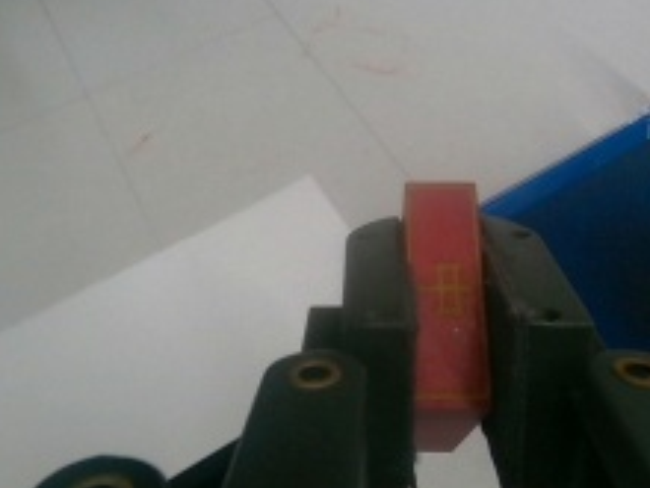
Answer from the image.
How far into the scene is the small stamp located at (444, 312), counting from the camera?
0.088 m
Point (509, 208) — depth?
0.208 m
If I'm looking through this camera, how far away is point (610, 193)?
0.207 m
Give me the range from the camera to point (329, 149).
0.252 m
How far is it from point (25, 238) over to the small stamp located at (444, 312)?
0.205 m
